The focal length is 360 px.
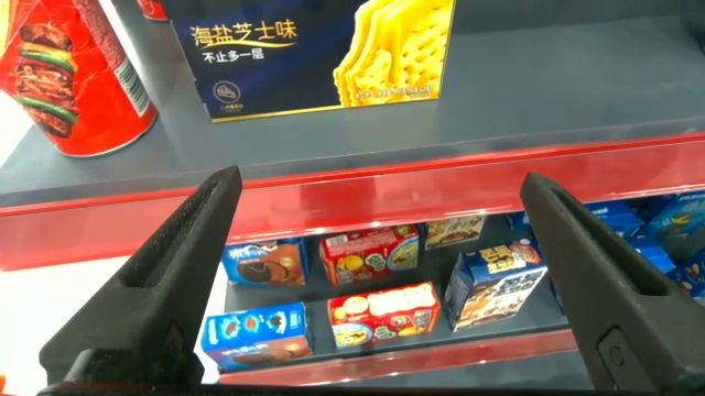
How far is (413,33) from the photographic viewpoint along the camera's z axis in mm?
209

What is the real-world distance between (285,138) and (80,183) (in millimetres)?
118

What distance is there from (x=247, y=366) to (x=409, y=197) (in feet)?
1.303

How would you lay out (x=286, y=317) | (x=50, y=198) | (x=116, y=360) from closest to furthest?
(x=116, y=360), (x=50, y=198), (x=286, y=317)

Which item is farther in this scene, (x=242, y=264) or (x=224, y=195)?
(x=242, y=264)

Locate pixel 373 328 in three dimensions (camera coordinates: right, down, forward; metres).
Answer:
(0.029, 0.168, 0.479)

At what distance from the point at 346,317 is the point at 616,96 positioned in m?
0.362

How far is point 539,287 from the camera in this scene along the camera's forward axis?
561mm

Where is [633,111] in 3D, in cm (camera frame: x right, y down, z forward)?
(18.0, -5.8, 22.8)

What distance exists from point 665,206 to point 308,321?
0.572m

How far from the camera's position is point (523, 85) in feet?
0.831

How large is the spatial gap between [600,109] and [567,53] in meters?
0.075

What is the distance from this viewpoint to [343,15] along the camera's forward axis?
0.195 meters

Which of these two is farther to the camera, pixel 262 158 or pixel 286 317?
pixel 286 317

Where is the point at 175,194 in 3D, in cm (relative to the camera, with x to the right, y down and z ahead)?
(-9.9, -0.5, 20.2)

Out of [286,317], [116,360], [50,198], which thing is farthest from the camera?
[286,317]

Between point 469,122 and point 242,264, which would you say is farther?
point 242,264

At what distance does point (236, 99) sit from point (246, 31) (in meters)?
0.044

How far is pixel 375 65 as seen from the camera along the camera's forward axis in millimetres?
221

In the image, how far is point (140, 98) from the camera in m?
0.221

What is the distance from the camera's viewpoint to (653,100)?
23.6 centimetres

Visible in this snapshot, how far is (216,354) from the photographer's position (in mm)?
455

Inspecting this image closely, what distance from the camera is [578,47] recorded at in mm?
286
